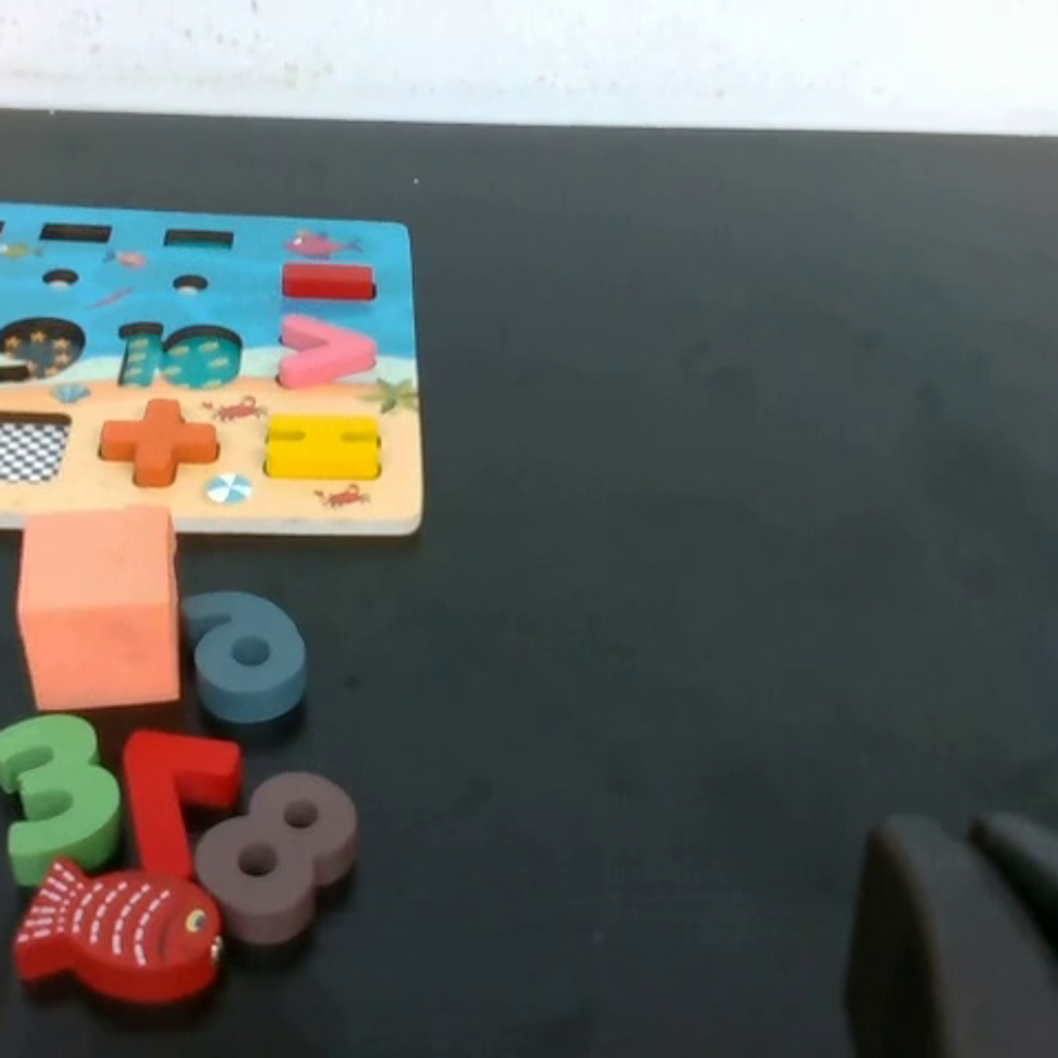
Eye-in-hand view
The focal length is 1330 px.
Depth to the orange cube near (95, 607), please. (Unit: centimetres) 27.9
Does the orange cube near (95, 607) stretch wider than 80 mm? no
